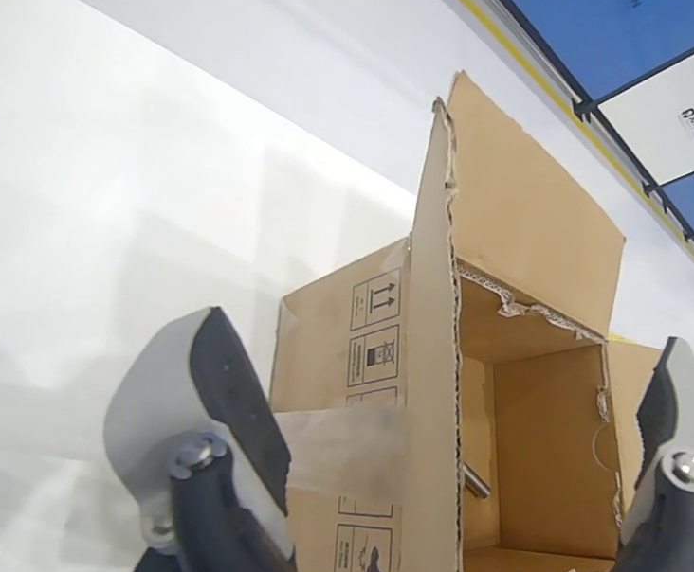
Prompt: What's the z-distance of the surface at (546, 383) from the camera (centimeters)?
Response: 49.6 centimeters.

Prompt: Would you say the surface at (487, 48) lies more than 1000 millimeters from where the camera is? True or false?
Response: True.

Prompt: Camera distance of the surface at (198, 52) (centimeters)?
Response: 119.0 centimeters.

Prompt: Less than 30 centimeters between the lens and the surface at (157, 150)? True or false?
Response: False.

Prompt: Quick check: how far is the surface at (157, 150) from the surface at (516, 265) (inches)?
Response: 11.4 inches.

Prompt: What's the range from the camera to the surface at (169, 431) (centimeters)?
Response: 9.2 centimeters.

